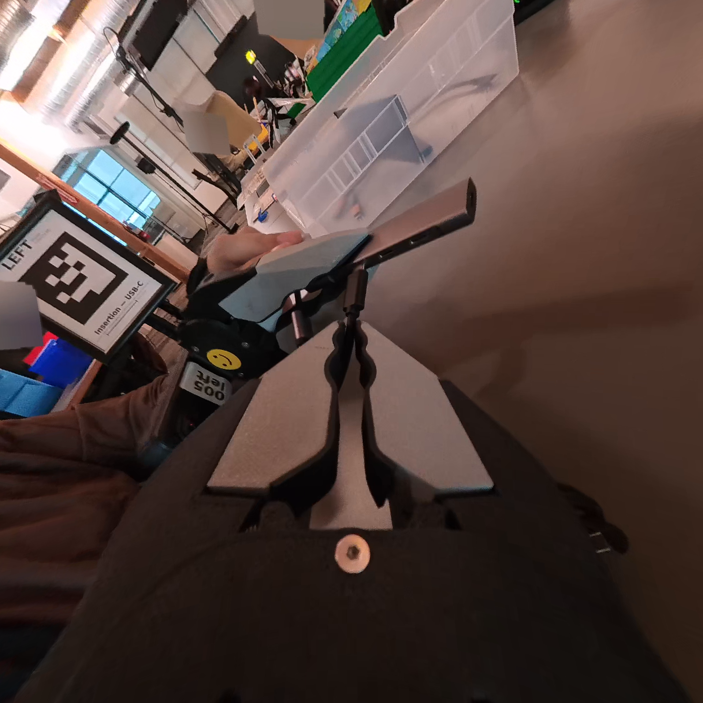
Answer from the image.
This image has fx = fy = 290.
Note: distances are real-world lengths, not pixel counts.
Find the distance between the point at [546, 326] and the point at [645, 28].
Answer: 28.7 centimetres
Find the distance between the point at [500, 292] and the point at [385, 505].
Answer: 14.9 centimetres
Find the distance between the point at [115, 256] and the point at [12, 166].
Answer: 497.2 centimetres
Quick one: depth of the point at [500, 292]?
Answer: 19.1 centimetres
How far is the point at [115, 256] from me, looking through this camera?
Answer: 68.8 centimetres
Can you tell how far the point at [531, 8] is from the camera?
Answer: 37.3 centimetres
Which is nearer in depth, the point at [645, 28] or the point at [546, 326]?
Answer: the point at [546, 326]
